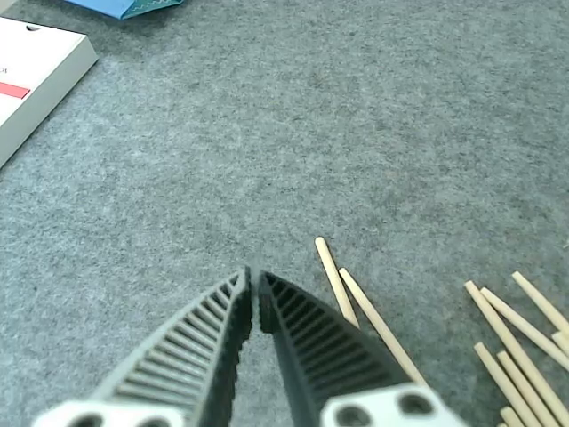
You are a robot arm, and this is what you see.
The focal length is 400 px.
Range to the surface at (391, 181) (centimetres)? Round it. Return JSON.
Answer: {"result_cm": 25}
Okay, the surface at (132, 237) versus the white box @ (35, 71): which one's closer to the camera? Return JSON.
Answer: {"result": "surface at (132, 237)"}
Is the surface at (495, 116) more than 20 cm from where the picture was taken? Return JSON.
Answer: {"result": true}
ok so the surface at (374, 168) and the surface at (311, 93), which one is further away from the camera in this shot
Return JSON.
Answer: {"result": "surface at (311, 93)"}
